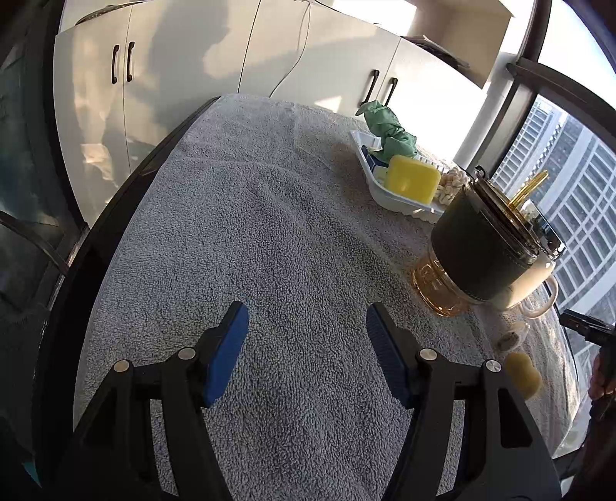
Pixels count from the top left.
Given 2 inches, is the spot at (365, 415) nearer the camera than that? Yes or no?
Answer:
no
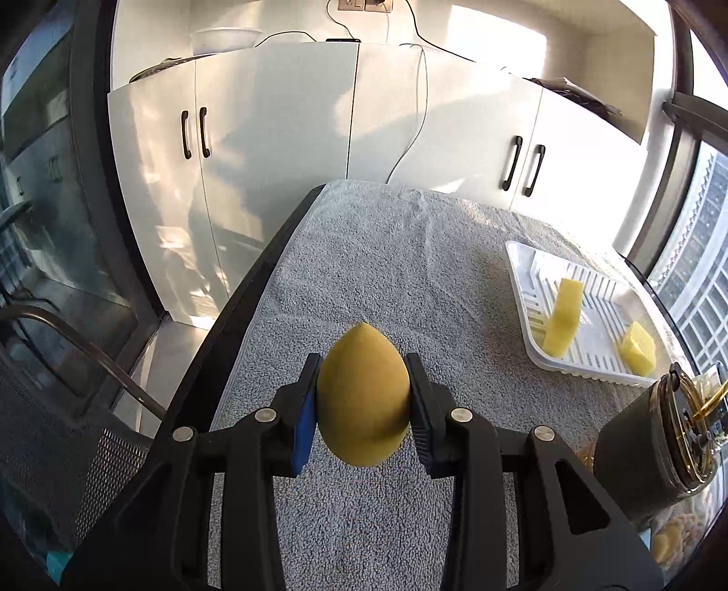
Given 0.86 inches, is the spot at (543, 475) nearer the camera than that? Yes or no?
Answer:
no
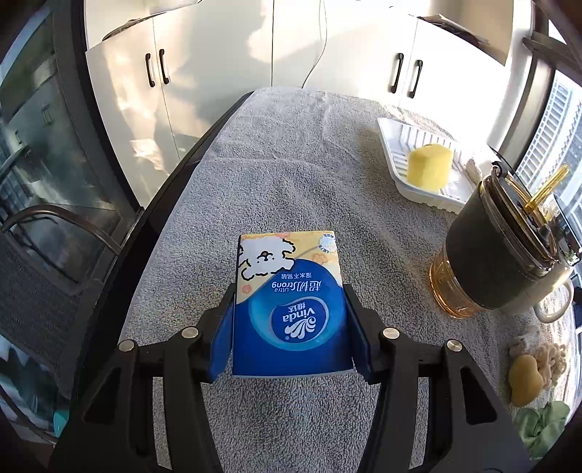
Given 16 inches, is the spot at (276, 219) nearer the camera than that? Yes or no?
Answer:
yes
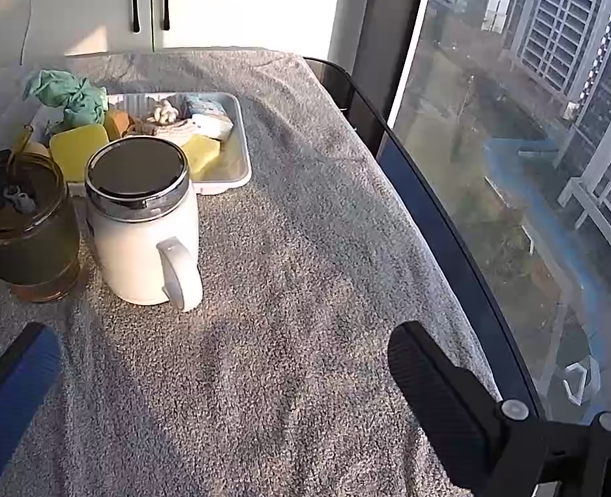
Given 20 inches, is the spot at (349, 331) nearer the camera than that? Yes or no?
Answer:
yes
